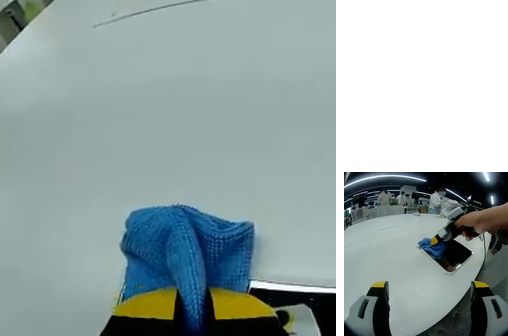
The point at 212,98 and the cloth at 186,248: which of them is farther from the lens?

point at 212,98

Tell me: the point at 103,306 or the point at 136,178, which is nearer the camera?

point at 103,306

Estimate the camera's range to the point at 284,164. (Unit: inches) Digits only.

6.2

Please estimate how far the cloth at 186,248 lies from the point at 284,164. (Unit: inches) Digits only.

3.5

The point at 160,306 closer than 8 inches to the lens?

yes

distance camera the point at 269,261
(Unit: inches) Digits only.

5.2

